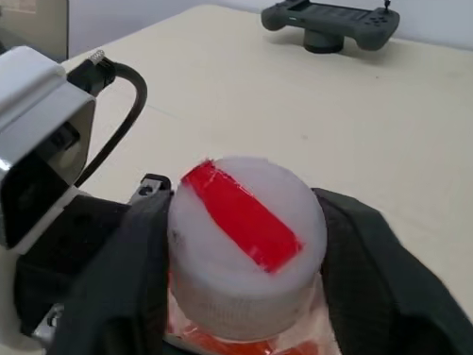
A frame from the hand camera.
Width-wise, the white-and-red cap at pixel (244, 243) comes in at 34 mm.
